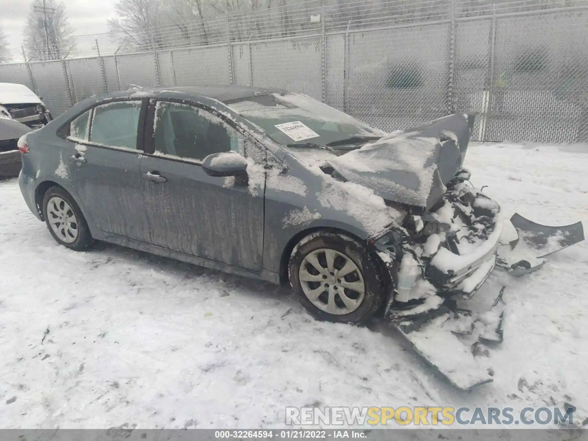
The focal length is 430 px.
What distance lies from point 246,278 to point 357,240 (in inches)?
51.6

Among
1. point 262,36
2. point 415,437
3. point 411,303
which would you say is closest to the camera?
point 415,437

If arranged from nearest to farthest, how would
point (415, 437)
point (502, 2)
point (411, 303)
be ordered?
point (415, 437) < point (411, 303) < point (502, 2)

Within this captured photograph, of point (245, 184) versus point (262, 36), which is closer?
point (245, 184)

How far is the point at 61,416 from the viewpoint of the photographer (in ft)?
7.61

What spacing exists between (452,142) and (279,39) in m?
8.41

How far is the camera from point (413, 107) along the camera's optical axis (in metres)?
9.16

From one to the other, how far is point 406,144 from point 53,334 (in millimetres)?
2852

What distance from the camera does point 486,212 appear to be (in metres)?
3.61

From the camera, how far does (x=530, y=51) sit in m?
7.84

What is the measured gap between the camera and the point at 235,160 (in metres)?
3.04

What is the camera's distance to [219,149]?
3.28 meters

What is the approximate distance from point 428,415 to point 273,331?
1.14 metres

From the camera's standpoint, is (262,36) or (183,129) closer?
(183,129)

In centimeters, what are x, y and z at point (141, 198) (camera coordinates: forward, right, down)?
(368, -131, -19)

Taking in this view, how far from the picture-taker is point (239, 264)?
3.32m

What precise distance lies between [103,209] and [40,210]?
1.09 meters

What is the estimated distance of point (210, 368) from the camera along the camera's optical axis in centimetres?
263

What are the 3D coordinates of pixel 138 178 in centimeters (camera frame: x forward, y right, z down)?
(364, -132, -36)

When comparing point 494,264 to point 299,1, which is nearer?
point 494,264

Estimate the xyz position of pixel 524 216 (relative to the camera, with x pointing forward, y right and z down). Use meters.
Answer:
(4.80, 2.58, -0.04)

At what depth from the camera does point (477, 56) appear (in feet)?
27.0

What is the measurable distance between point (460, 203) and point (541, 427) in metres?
1.83
